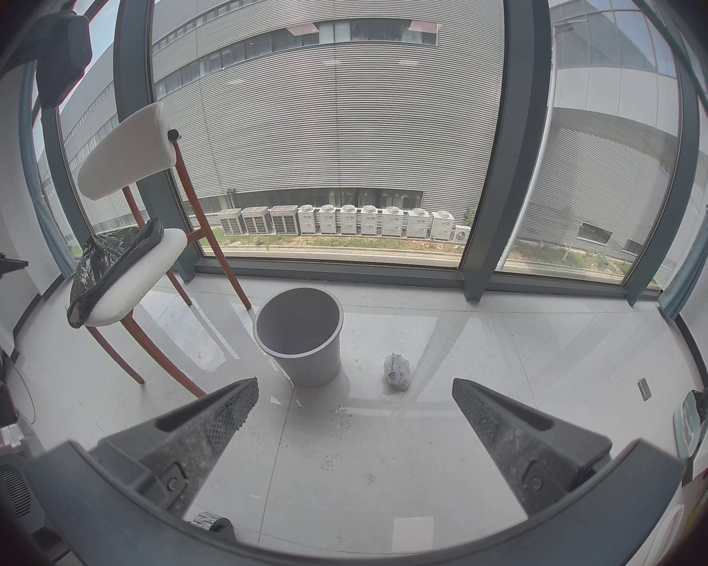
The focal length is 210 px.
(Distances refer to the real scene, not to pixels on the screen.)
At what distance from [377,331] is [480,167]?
1.998ft

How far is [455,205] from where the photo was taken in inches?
25.01

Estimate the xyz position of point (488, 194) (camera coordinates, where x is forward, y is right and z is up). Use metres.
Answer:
(0.545, 0.424, 0.279)

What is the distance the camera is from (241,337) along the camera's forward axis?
57.7cm

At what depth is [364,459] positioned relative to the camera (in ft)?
1.119

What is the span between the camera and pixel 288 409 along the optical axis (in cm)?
42.2

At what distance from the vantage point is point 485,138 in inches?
18.48

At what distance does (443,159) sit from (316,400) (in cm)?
75.8

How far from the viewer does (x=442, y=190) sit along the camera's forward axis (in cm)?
61.2

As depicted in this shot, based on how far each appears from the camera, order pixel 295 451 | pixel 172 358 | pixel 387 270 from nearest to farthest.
pixel 295 451, pixel 172 358, pixel 387 270

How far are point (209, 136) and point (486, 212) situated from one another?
3.212 feet

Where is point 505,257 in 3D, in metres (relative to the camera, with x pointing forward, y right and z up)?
(0.718, 0.617, 0.105)

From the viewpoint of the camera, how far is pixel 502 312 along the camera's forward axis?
662 mm

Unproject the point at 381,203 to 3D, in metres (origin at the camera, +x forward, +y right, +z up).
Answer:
(0.677, 0.094, 0.274)

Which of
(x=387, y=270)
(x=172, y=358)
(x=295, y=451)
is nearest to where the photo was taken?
(x=295, y=451)

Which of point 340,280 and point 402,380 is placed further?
point 340,280

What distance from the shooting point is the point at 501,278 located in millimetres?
744

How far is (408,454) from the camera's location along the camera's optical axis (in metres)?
0.346

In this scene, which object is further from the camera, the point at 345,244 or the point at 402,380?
the point at 345,244

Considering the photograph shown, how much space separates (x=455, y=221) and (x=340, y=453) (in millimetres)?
763

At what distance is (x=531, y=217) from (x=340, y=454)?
95.7 cm

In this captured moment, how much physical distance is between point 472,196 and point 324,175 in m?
0.501

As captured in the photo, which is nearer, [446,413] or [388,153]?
[446,413]
